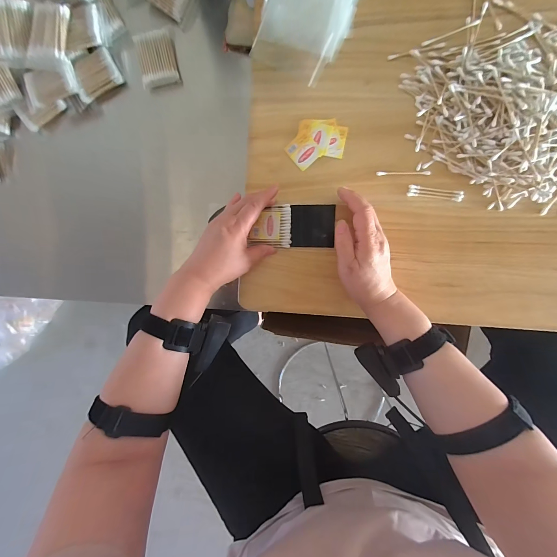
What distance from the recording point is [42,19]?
0.394 meters

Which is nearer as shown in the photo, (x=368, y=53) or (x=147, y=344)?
(x=147, y=344)

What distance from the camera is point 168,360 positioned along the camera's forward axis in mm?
305

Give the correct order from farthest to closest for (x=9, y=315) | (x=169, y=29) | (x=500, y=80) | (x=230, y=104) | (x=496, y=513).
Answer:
(x=9, y=315)
(x=230, y=104)
(x=169, y=29)
(x=500, y=80)
(x=496, y=513)

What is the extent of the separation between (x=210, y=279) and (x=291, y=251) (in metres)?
0.128

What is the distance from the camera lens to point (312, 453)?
0.392 metres

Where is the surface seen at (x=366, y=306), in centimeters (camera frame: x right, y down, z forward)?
(10.9, 3.5, 33.9)

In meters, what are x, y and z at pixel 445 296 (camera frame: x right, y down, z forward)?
(0.235, 0.026, 0.384)

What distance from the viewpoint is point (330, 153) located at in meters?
0.387

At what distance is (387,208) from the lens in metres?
0.384

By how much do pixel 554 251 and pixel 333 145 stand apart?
13.19 inches

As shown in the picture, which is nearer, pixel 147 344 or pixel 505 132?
pixel 147 344

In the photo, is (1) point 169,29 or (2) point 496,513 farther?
(1) point 169,29

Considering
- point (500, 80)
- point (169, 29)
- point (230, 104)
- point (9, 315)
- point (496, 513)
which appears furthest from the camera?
point (9, 315)

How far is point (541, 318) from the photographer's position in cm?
37.5

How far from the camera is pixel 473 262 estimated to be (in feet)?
1.246

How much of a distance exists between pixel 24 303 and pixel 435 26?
1215 millimetres

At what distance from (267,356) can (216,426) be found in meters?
0.427

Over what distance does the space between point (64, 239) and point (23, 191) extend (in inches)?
4.10

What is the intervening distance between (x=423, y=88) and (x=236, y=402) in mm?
601

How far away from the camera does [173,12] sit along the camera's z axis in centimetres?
42.3

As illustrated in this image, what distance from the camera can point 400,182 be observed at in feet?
1.253

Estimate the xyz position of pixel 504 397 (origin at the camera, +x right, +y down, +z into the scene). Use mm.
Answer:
(233, 123, 282)
